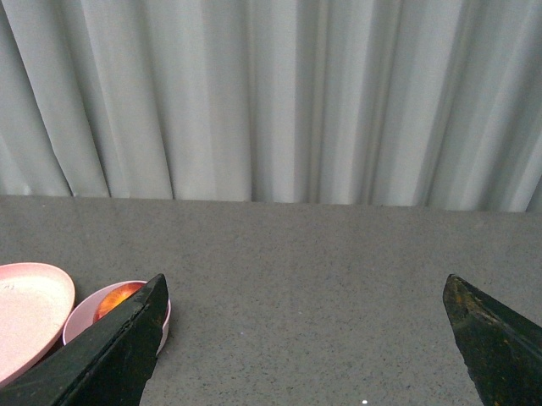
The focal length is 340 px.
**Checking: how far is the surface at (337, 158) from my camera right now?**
0.703 m, roughly.

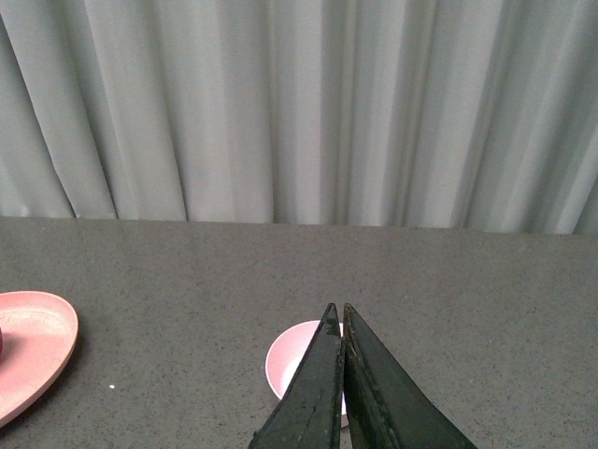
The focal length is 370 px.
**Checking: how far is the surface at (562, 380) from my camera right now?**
0.422 m, roughly.

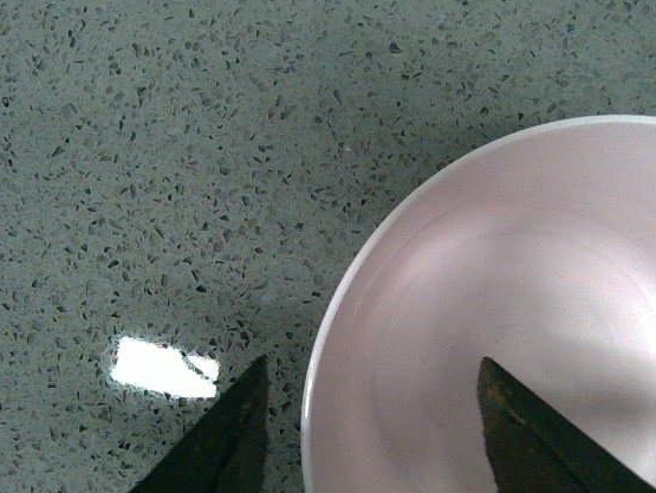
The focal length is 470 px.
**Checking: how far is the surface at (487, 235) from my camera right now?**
0.122 m, roughly.

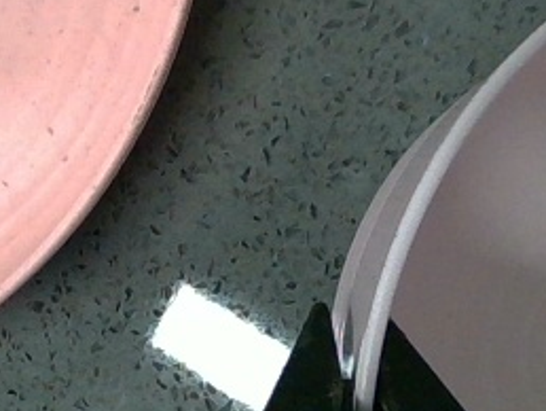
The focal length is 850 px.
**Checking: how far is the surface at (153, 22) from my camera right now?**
0.178 m, roughly.

